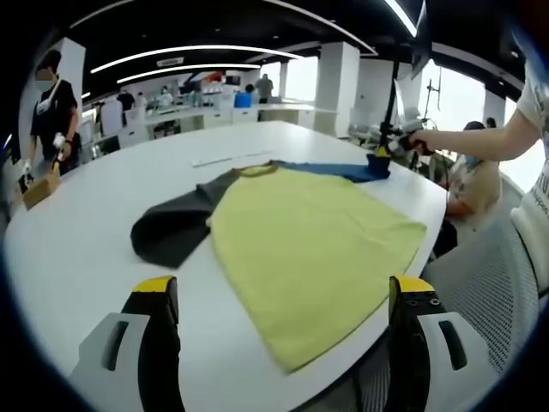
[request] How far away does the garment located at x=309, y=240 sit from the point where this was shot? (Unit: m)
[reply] 0.28 metres
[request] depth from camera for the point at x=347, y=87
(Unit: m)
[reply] 3.44 metres
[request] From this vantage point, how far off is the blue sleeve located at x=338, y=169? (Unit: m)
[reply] 0.53 metres
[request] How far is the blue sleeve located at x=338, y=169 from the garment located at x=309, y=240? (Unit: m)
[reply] 0.32 metres
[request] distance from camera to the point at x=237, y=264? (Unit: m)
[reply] 0.23 metres
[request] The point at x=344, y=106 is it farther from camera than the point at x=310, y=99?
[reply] No
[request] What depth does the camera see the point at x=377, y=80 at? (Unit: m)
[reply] 3.40 metres
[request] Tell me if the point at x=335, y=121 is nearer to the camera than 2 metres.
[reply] No
